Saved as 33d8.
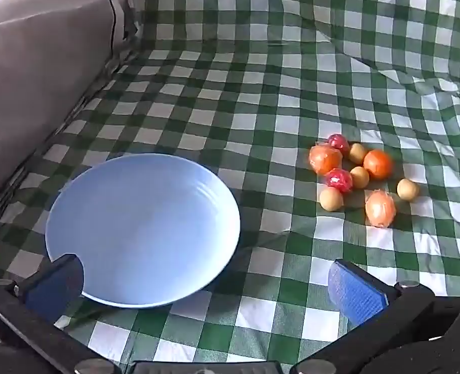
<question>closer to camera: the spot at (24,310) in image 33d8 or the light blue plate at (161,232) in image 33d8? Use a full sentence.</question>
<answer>Depth-wise, of the spot at (24,310) in image 33d8 and the light blue plate at (161,232) in image 33d8, the nearer is the spot at (24,310) in image 33d8.</answer>
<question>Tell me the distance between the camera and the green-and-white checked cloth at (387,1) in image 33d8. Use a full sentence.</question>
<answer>The distance from the camera to the green-and-white checked cloth at (387,1) in image 33d8 is 0.574 m.</answer>
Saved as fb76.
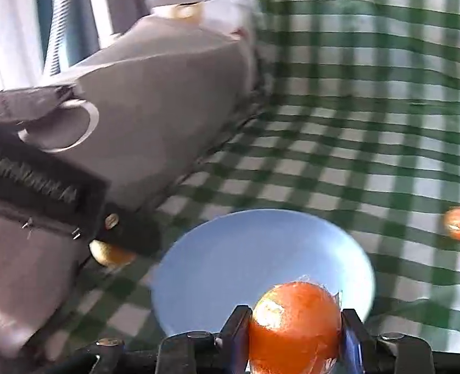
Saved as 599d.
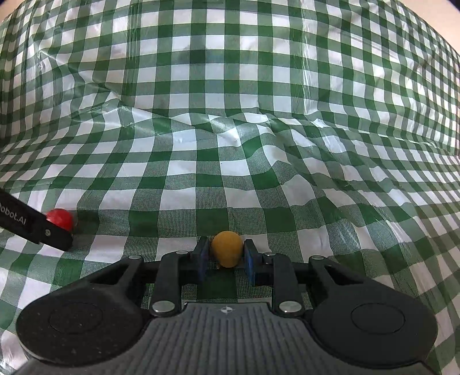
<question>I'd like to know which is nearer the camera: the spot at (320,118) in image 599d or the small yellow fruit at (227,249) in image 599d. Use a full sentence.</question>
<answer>Comparing the spot at (320,118) in image 599d and the small yellow fruit at (227,249) in image 599d, the smaller distance from the camera belongs to the small yellow fruit at (227,249) in image 599d.</answer>
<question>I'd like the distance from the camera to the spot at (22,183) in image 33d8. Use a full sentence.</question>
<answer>The camera is separated from the spot at (22,183) in image 33d8 by 0.413 m.</answer>
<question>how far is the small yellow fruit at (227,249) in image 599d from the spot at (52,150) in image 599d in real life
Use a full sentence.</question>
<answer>Going straight from the spot at (52,150) in image 599d to the small yellow fruit at (227,249) in image 599d covers 0.325 m.</answer>
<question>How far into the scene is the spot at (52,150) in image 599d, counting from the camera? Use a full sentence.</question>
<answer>The estimated depth of the spot at (52,150) in image 599d from the camera is 0.255 m.</answer>
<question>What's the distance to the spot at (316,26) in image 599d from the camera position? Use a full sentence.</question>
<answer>Along the camera's viewing axis, the spot at (316,26) in image 599d is 0.297 m out.</answer>
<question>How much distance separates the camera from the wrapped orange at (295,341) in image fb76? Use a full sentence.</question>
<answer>From the lens, the wrapped orange at (295,341) in image fb76 is about 0.113 m away.</answer>
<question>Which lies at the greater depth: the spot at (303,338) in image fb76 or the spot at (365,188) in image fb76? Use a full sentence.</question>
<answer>Out of the spot at (303,338) in image fb76 and the spot at (365,188) in image fb76, the one further from the camera is the spot at (365,188) in image fb76.</answer>
